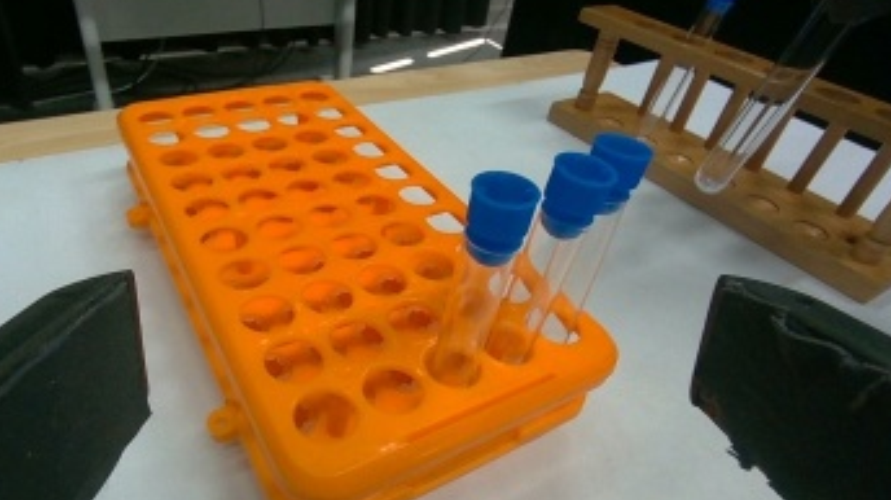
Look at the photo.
Hey, how wide's the smooth matt blue plastic cap located at [503, 198]?
Answer:
1.4 cm
How long would the smooth matt blue plastic cap located at [503, 198] be if I held it up to a ruler?
Answer:
2.2 cm
What's the spatial distance between the orange rack located at [306, 226] and the smooth matt blue plastic cap located at [503, 198]?
Answer:
11.0 cm
How far back from the lens is the orange rack located at [306, 226]?
Answer:
23.1 cm
How far away does the smooth matt blue plastic cap located at [503, 198] sit from the point where this was shot?
Answer:
13.6 cm
